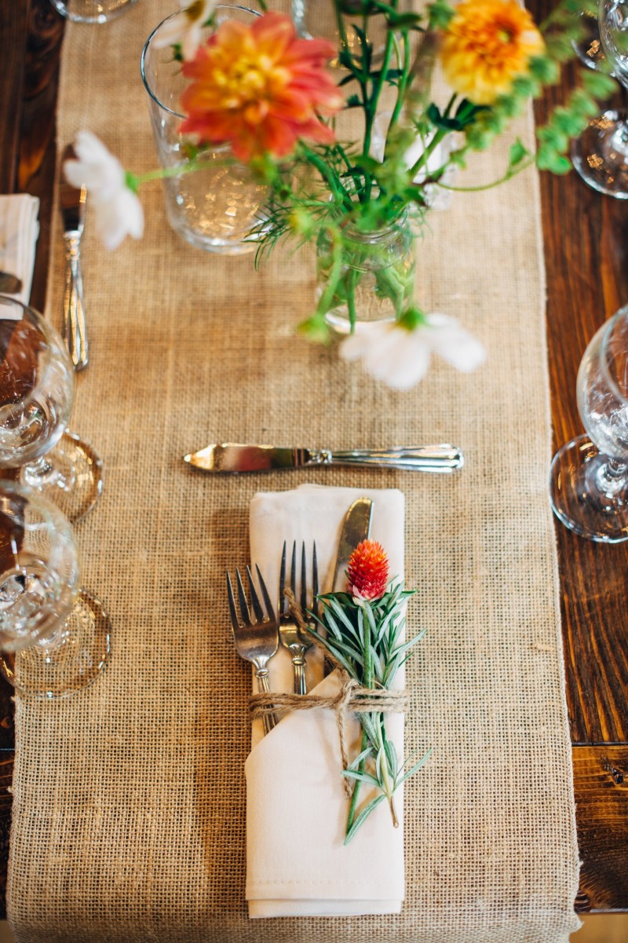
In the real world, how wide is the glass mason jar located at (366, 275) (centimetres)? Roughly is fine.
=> The glass mason jar located at (366, 275): about 8 cm.
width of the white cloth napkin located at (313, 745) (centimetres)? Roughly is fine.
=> Close to 8 cm.
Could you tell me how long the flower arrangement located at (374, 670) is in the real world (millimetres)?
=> 172 mm end to end.
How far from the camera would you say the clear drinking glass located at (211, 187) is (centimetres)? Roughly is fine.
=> 76 cm or so.
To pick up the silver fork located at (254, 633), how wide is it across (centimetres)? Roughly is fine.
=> Around 3 cm, I'd say.
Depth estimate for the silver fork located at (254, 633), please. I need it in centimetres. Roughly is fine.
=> Maybe 65 cm.
